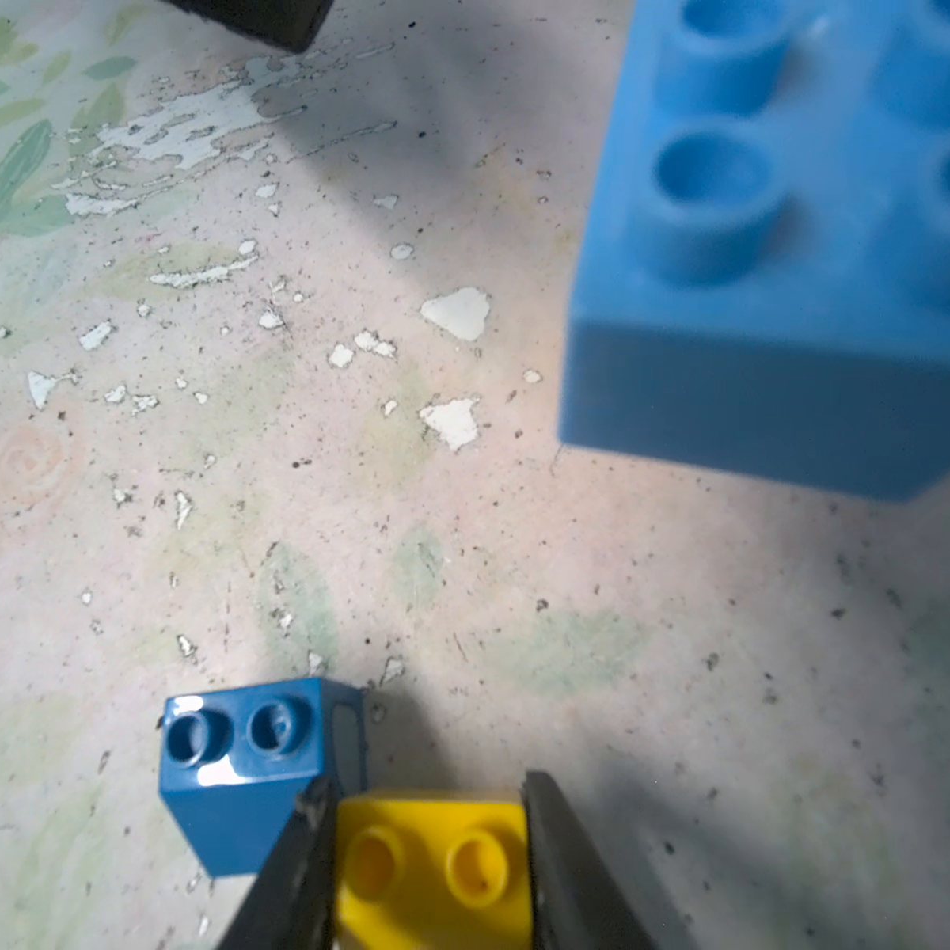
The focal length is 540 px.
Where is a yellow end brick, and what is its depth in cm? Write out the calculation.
Pixel: (434, 875)
Edges: (336, 871), (529, 871)
Size in pixels = 529 - 336 = 193 px
True size: about 2.7 cm
Distance = focal length * true size / size in pixels = 540 * 2.7 / 193 = 7.6 cm
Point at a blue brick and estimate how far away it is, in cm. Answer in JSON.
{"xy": [248, 740], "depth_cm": 9.5}
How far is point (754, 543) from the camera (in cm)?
12.3
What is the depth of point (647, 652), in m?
0.118
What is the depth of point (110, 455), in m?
0.166
